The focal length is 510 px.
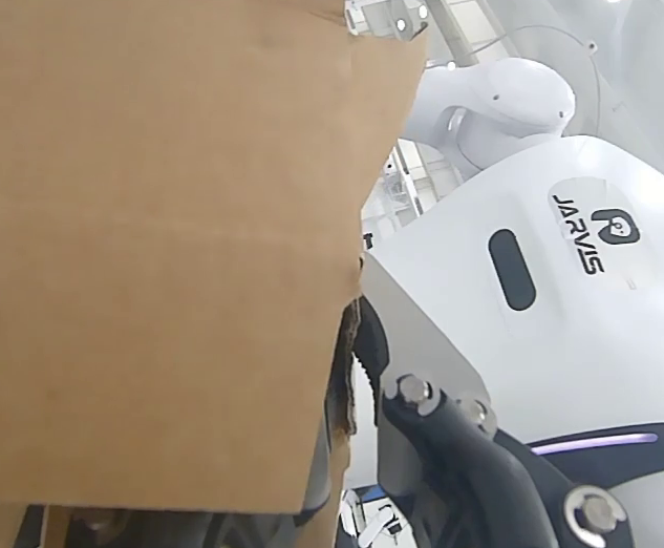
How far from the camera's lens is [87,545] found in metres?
0.07

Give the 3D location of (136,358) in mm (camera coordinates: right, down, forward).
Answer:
(-24, 10, 63)

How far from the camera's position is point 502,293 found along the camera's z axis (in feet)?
1.23

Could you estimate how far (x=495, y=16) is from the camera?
600.3cm

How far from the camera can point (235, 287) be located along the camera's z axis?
68 millimetres

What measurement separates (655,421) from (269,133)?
34.4 cm

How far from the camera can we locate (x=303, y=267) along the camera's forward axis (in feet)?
0.23

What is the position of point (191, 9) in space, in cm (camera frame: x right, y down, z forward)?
(-3.0, -5.7, 10.7)

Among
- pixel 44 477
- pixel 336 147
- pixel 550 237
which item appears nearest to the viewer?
pixel 44 477

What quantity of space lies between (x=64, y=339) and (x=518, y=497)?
6.4 cm

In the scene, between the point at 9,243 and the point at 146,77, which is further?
the point at 146,77

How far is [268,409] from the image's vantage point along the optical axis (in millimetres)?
63

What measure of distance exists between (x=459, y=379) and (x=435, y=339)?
0.036ft

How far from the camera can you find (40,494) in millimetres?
58

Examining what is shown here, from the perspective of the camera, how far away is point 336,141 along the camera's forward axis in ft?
0.30

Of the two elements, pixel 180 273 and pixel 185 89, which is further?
pixel 185 89

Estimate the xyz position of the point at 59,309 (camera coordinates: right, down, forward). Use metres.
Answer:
(-0.034, 0.004, 0.063)

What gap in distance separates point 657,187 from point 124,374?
44.0 cm

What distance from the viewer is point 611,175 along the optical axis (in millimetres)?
383

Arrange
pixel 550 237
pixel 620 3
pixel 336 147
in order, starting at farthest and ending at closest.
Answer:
pixel 620 3 > pixel 550 237 > pixel 336 147

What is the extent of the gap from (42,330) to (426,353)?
6.5 centimetres

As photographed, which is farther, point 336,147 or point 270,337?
point 336,147
